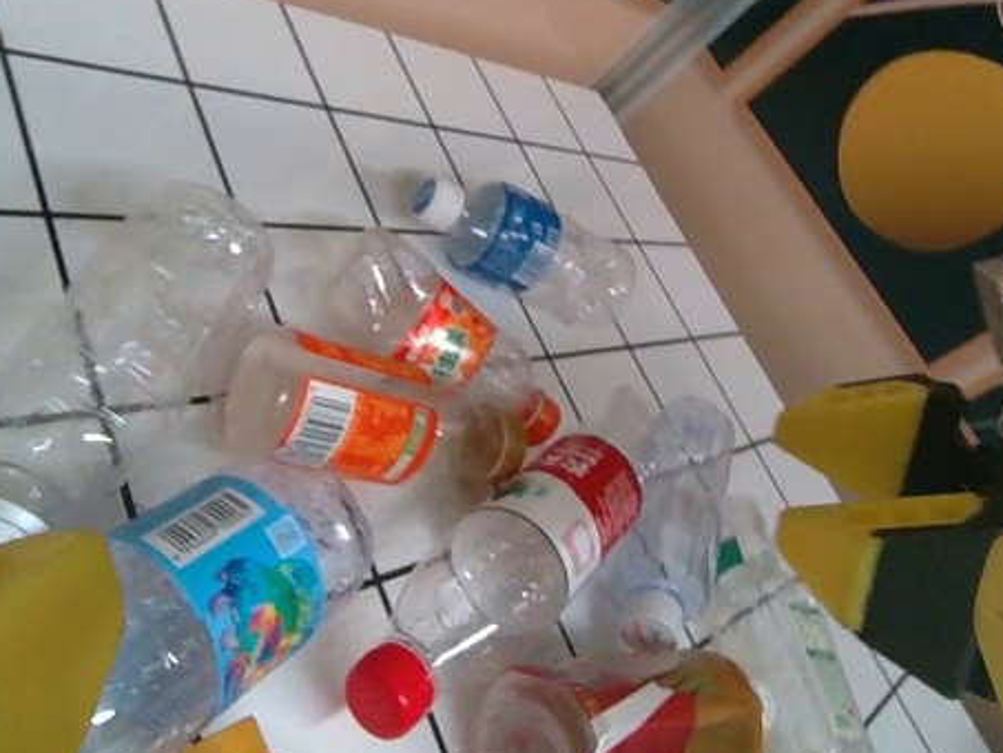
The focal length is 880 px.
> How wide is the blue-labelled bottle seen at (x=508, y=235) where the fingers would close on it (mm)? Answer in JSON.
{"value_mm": 61}
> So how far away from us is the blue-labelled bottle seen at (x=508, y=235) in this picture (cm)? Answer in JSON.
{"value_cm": 54.5}
